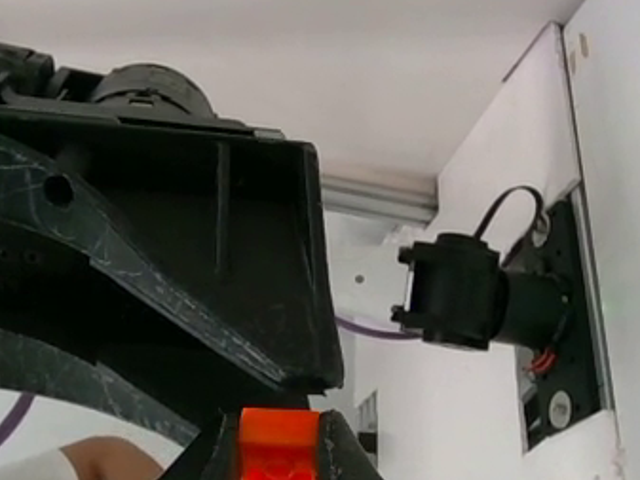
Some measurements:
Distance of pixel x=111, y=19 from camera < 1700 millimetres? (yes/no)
yes
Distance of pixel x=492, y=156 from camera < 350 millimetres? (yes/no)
no
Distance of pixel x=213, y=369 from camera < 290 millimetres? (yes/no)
yes
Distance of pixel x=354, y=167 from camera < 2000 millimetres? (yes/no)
yes
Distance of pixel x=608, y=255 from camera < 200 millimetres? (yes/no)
no
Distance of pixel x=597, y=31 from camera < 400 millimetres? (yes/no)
no
